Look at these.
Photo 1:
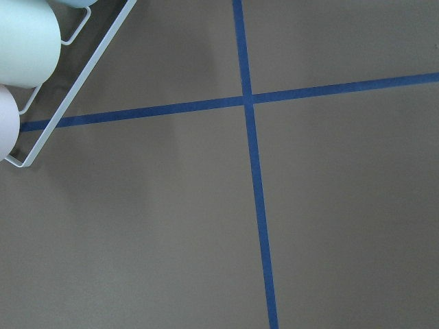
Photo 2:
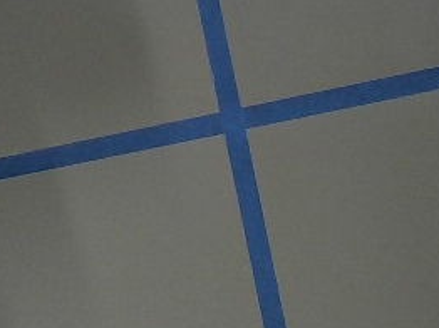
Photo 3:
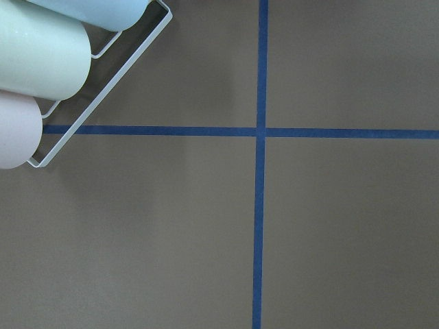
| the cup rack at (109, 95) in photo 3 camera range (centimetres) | 35 |
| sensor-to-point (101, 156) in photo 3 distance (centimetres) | 36 |
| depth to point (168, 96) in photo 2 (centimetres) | 35 |
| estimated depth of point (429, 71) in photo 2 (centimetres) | 35 |
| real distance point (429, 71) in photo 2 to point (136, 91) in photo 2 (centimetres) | 13 |
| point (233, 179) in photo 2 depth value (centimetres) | 35 |
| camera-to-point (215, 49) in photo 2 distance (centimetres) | 35 |
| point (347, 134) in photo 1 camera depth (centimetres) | 34 |
